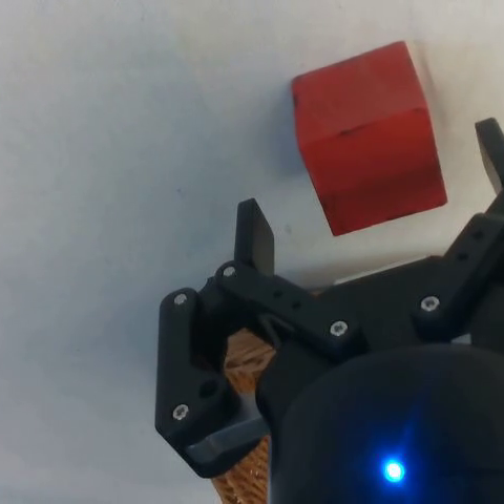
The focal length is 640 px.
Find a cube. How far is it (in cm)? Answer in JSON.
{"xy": [370, 137], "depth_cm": 23.1}
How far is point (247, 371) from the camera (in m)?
0.30
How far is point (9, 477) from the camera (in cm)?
48.1
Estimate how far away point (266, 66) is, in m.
0.26
